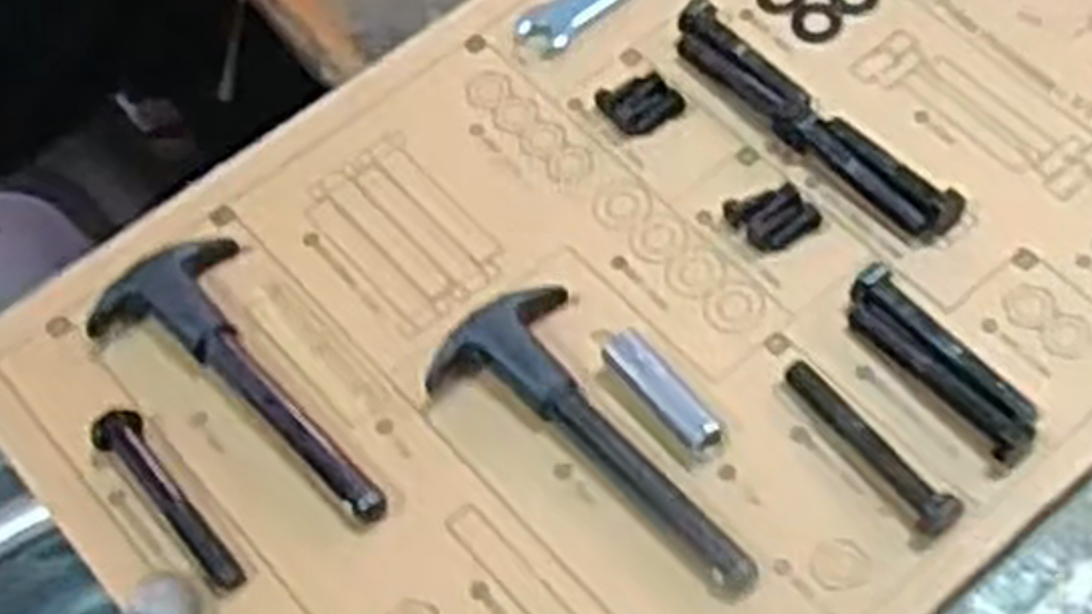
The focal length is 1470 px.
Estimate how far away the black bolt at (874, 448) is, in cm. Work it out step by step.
Edges: (783, 376), (950, 530)
Actual span ≈ 7.2 cm
Apparent span = √((950 − 783)² + (530 − 376)²) = 227 px
Distance from the camera = focal length × actual span / apparent span = 1470 × 7.2 / 227 = 46.6 cm
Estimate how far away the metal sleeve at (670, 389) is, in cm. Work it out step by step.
Edges: (607, 335), (716, 455)
Actual span ≈ 5.2 cm
Apparent span = √((716 − 607)² + (455 − 335)²) = 162 px
Distance from the camera = focal length × actual span / apparent span = 1470 × 5.2 / 162 = 47.2 cm
